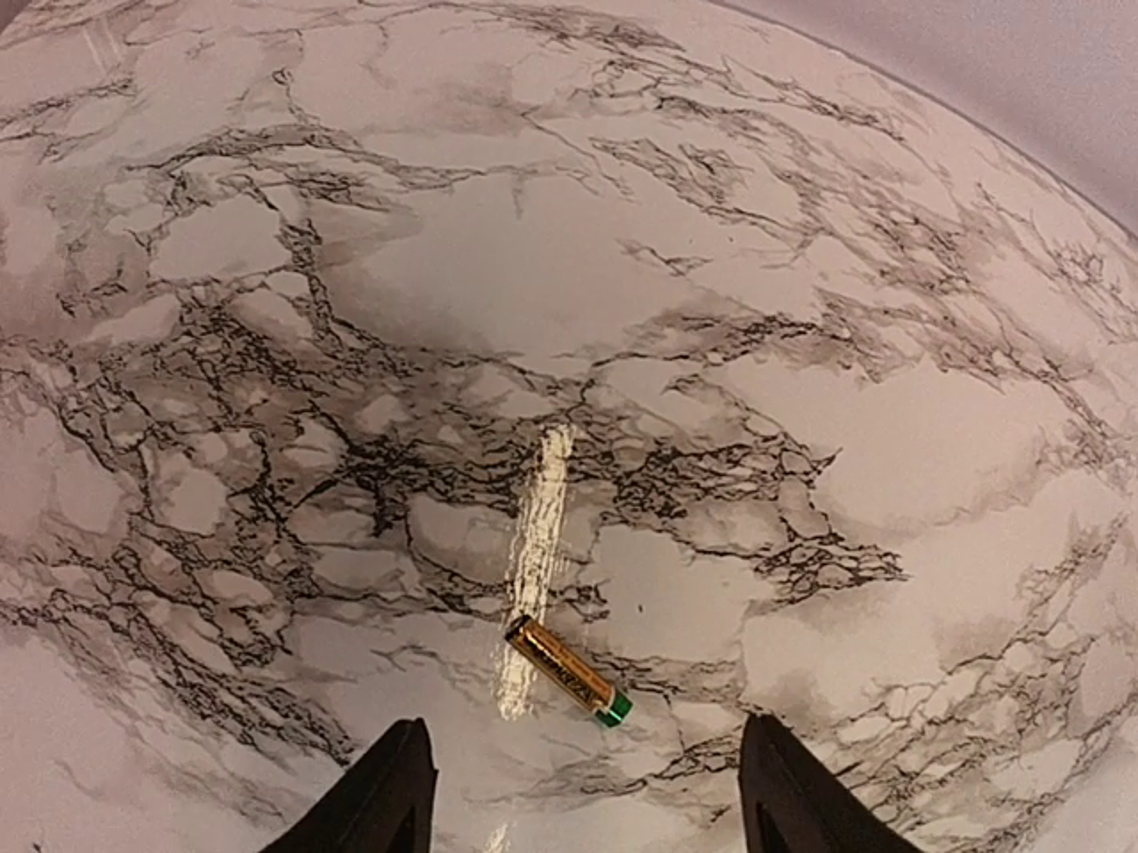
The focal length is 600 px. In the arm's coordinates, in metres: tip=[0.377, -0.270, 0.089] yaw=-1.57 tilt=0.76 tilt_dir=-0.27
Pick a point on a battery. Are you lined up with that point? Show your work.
Battery: pixel (539, 647)
Going straight down, the gripper lands at: (523, 697)
Error right in the picture ≈ 0.004 m
Error up in the picture ≈ 0.015 m
Picture right, in the arm's axes = (cos(yaw), sin(yaw)) = (cos(-1.57), sin(-1.57)) = (0.001, -1.000)
Picture up, in the arm's axes = (-sin(yaw), cos(yaw)) = (1.000, 0.001)
Move = error right · picture right + error up · picture up = 0.004 · (0.001, -1.000) + 0.015 · (1.000, 0.001) = (0.015, -0.004) m
Target = tip + move = (0.377, -0.270) + (0.015, -0.004) = (0.392, -0.274) m
Distance to move = √(0.015² + (-0.004)²) = 0.016 m
Lined up (within 0.02 m)? 0.016 < 0.02, so yes
